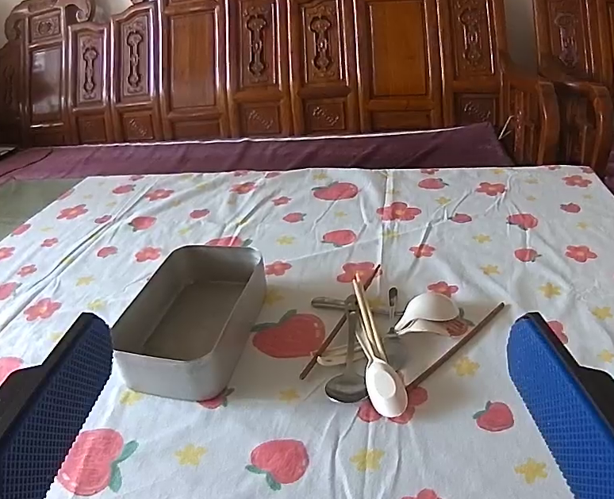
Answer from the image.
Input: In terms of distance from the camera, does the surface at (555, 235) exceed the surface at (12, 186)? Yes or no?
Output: no
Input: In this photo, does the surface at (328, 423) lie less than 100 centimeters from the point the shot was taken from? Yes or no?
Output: yes
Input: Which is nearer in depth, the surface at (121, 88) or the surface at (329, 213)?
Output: the surface at (329, 213)
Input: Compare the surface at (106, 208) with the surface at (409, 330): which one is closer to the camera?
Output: the surface at (409, 330)
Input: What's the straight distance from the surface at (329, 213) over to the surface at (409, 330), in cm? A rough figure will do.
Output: around 33 centimeters
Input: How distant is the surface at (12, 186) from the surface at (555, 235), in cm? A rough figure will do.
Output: around 119 centimeters
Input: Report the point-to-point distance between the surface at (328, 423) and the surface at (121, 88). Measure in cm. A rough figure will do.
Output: around 163 centimeters
